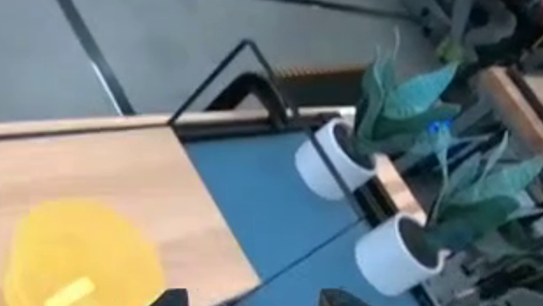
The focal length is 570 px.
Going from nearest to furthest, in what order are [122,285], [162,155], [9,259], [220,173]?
[9,259], [122,285], [162,155], [220,173]

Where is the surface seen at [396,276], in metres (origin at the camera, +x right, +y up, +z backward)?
(0.168, -0.171, -0.788)

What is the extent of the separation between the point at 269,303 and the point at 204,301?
151 mm

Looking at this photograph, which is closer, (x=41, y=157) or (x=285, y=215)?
(x=41, y=157)

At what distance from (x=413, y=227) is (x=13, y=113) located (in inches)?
46.64

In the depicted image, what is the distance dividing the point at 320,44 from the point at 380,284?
2.63 meters

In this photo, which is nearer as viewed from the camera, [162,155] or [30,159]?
[30,159]

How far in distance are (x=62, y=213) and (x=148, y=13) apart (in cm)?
199.6

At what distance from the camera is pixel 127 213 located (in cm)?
49.6

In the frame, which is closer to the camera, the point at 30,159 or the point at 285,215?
the point at 30,159

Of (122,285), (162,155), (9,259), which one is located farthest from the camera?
(162,155)

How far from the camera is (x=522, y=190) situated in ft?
2.41

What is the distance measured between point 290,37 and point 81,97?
1.54 m

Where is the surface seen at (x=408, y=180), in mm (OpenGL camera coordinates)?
(250, -54, -1095)

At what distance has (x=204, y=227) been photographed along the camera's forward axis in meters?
0.56

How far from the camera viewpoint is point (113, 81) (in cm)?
189.9

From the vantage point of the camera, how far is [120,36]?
2074 mm

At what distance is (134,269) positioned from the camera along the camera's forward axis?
444mm

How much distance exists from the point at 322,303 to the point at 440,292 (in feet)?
2.70

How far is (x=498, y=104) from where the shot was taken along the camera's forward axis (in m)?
2.01

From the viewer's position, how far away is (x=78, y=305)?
1.333ft

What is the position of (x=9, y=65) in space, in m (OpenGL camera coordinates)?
(-0.770, 0.256, -1.623)

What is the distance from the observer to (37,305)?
381 millimetres
